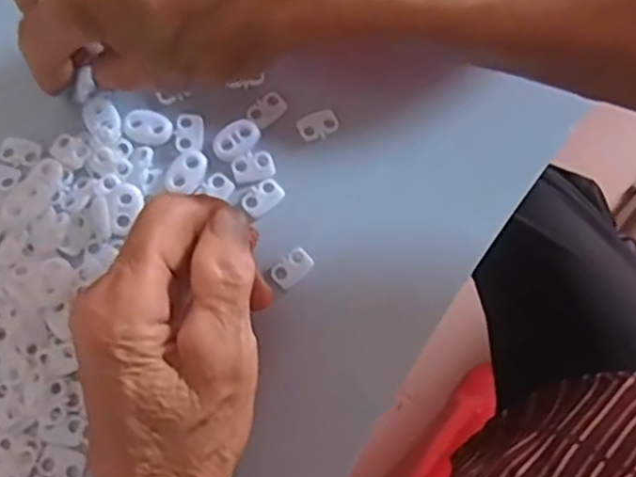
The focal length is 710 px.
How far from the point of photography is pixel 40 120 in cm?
32.6

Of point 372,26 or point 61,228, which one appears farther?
point 61,228

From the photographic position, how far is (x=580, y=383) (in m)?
0.476

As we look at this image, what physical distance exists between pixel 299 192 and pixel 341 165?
2.2 centimetres

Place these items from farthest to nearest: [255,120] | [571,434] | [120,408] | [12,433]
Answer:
[571,434], [255,120], [12,433], [120,408]

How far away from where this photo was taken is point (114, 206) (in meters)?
0.306

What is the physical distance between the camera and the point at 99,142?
316 millimetres

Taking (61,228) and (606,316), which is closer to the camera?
(61,228)

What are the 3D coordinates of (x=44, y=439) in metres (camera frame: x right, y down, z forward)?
(-0.108, 0.080, 0.287)

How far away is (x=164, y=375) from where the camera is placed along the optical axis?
0.231 m

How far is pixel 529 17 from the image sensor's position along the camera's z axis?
0.232 metres

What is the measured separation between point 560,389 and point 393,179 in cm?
25.2

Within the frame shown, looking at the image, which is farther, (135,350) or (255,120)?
(255,120)

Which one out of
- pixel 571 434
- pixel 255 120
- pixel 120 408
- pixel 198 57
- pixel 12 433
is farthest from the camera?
pixel 571 434

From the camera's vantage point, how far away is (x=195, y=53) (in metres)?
0.252

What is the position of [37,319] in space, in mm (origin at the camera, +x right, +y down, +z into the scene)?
(-115, 33, 296)

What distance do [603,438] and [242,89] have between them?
31.2cm

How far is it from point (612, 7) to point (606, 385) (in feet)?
1.021

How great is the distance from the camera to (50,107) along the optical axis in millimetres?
328

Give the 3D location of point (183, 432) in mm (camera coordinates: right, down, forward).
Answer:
(-43, 62, 230)

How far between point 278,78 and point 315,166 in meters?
0.047

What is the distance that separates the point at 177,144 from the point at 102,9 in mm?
84

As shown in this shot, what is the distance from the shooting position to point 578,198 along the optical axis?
0.575 meters
